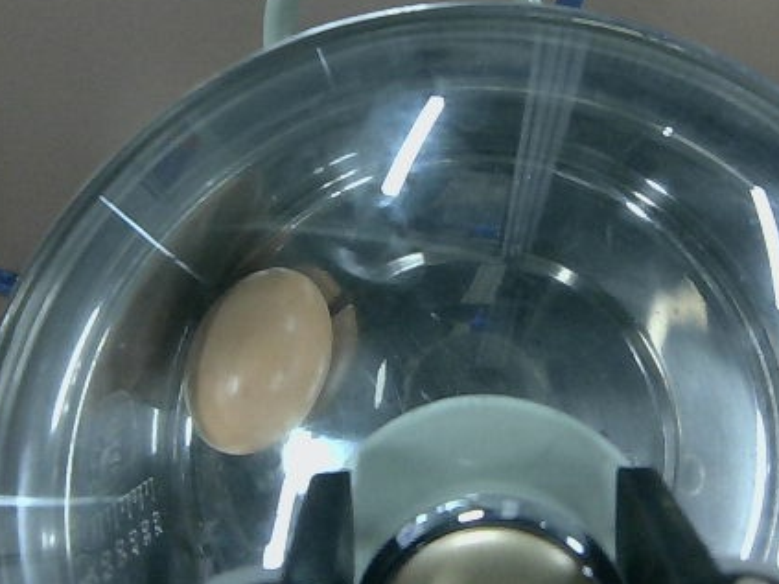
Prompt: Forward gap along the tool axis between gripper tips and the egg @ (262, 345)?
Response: Around 3.7 in forward.

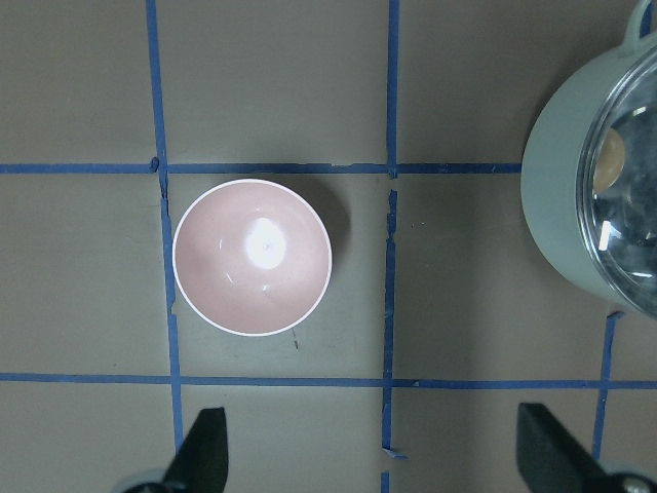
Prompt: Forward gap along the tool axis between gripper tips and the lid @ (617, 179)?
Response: Around 11.4 in forward.

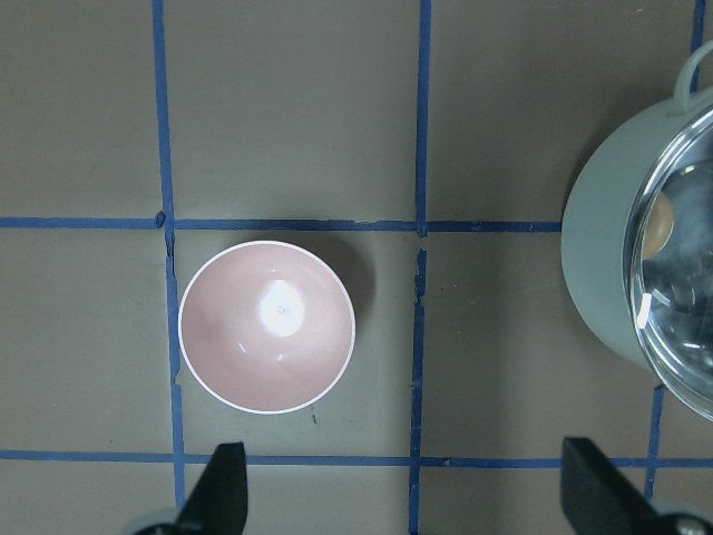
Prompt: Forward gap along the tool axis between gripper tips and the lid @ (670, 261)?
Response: Around 11.4 in forward.

